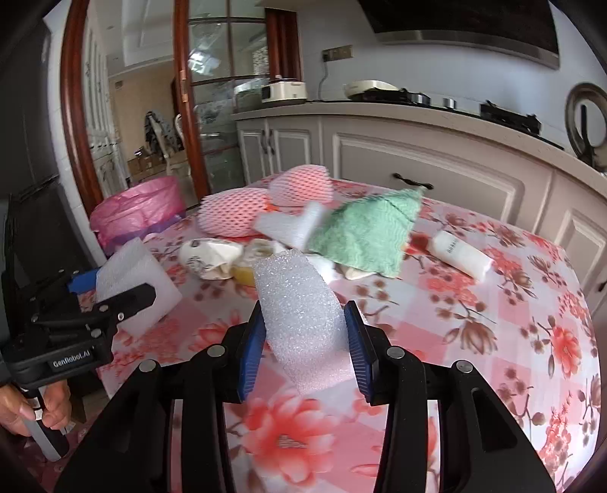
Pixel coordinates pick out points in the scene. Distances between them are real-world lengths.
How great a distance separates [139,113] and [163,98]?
0.68 metres

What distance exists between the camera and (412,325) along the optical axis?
21.1cm

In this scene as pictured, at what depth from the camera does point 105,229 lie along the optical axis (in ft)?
1.15

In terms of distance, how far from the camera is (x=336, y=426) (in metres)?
0.14

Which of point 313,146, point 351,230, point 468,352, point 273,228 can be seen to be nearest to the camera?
point 468,352

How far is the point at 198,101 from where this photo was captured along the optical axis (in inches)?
45.51

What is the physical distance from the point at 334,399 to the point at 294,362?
0.08 metres

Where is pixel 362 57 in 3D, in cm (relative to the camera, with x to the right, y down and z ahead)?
(32.2, -109.6, 96.0)

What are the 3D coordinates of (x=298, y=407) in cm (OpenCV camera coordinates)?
(-0.6, 12.5, 15.6)

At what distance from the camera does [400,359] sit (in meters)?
0.07

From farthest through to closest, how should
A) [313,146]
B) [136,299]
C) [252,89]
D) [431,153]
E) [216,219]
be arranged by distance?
[252,89]
[313,146]
[431,153]
[216,219]
[136,299]

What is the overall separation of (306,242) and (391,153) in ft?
1.57

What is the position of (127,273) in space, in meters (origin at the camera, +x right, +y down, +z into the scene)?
(-0.131, 0.017, 0.134)

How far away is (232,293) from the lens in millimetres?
268

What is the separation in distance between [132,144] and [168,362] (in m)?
5.94

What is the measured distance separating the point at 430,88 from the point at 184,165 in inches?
98.66

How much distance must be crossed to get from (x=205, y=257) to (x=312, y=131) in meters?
0.72

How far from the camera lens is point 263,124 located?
1.02 meters

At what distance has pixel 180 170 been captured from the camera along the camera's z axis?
8.137 feet

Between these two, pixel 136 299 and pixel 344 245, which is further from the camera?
pixel 344 245

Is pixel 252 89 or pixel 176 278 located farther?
pixel 252 89

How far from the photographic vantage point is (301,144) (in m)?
0.88

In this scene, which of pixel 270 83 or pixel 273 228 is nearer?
pixel 273 228
